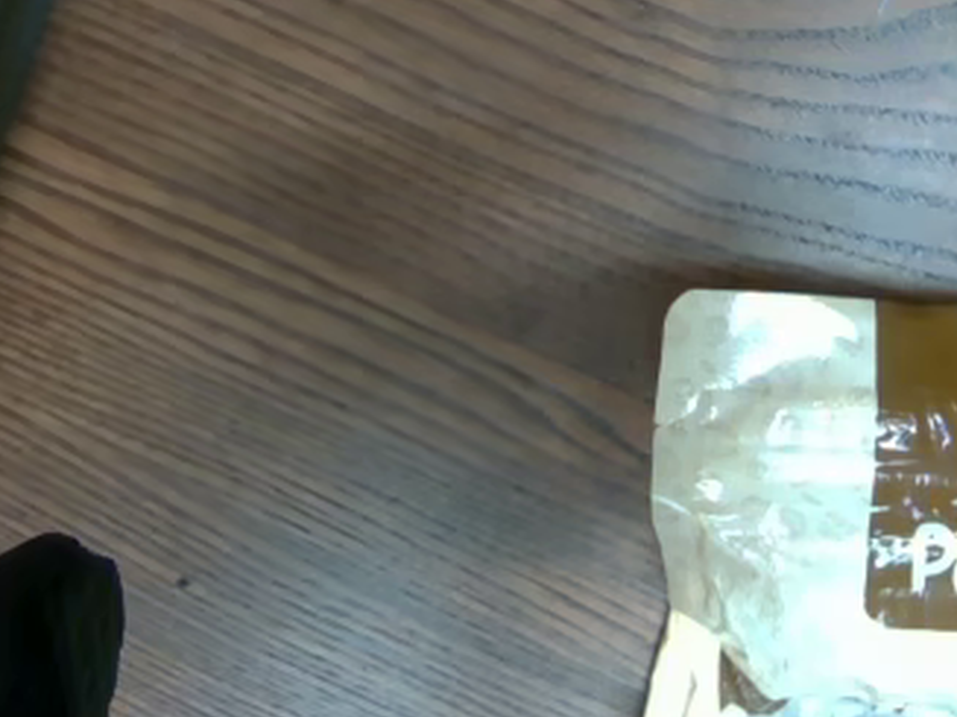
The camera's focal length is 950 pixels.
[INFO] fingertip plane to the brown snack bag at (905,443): 8.2cm.
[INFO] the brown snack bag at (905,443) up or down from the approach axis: Down.
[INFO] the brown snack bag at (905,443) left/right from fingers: Right 7.1cm.
